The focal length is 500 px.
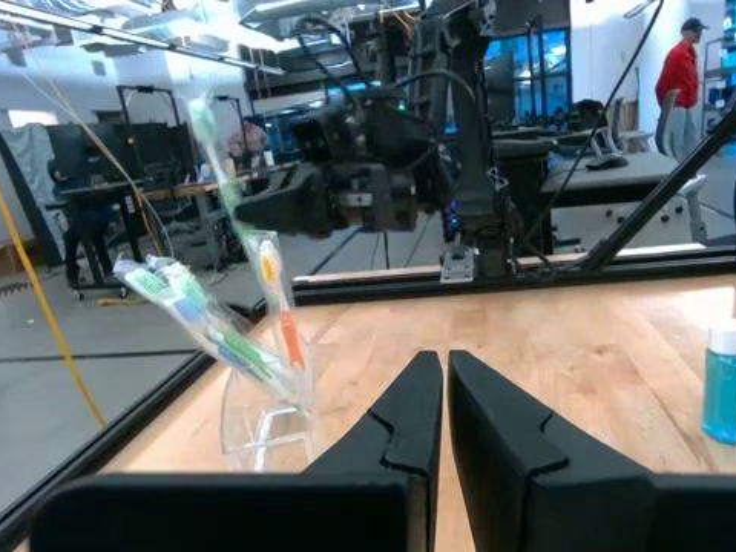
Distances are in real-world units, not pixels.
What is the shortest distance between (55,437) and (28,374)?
964mm

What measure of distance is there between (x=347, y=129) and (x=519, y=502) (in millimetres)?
416

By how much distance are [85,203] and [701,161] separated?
438.6 cm

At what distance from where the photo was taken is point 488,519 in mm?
75

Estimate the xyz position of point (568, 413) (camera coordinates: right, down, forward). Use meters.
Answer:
(0.173, 0.118, 0.416)

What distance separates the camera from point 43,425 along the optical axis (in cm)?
235.6

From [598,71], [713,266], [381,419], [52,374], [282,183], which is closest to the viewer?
[381,419]

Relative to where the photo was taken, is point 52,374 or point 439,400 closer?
point 439,400

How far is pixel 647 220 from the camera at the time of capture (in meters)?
0.67

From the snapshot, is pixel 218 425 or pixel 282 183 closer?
pixel 282 183

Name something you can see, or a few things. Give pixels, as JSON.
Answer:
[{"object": "clear holder", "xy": [267, 414]}]

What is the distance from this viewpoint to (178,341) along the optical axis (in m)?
3.14

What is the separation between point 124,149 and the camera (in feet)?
13.69

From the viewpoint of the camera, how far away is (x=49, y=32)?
4490 mm

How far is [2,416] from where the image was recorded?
2.51 meters

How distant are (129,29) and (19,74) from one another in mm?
1011

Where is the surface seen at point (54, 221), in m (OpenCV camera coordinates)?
(-2.727, -0.474, 4.453)

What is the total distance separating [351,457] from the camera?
0.06m
